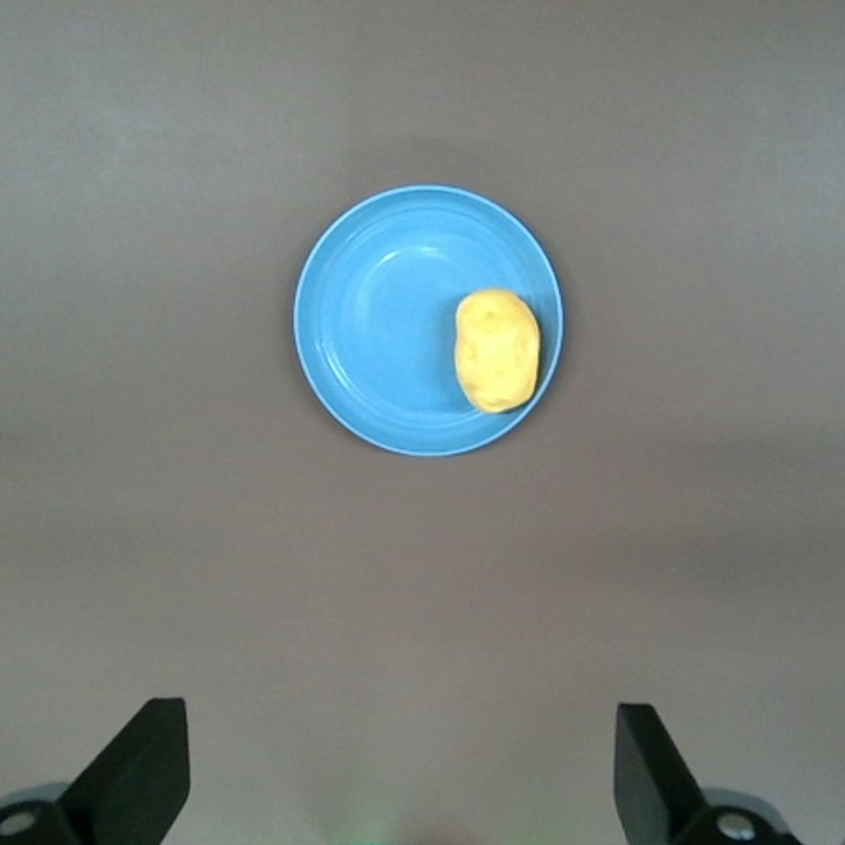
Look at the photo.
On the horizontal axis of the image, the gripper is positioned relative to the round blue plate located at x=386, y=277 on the right.
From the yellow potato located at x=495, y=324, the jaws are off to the left as seen in the photo.
